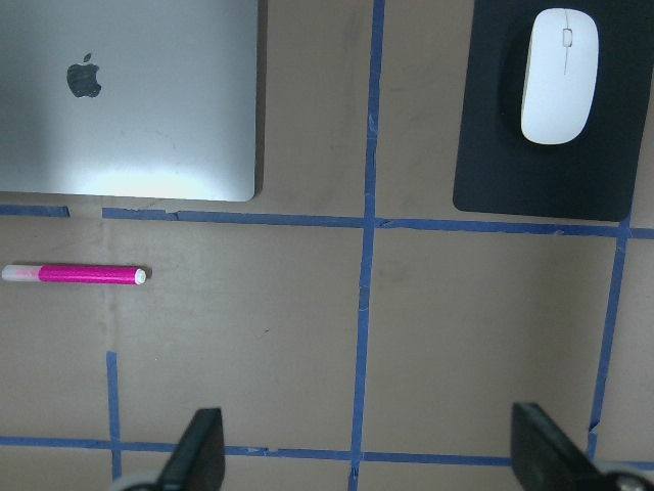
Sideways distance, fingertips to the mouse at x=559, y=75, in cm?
The left-right offset of the mouse at x=559, y=75 with respect to the end effector is 18.1 cm right.
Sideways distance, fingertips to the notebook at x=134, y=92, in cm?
The left-right offset of the notebook at x=134, y=92 with respect to the end effector is 18.4 cm left.
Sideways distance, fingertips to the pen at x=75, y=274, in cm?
The left-right offset of the pen at x=75, y=274 with respect to the end effector is 25.0 cm left.
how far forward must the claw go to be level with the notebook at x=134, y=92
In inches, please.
The approach depth from the fingertips to the notebook at x=134, y=92 is about 10.9 in.
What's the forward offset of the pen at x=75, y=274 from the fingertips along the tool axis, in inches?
Along where the gripper points, the separation between its tips and the pen at x=75, y=274 is 11.2 in.
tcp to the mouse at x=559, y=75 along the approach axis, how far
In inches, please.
The mouse at x=559, y=75 lies ahead of the gripper tips, along the gripper axis, by 10.2 in.
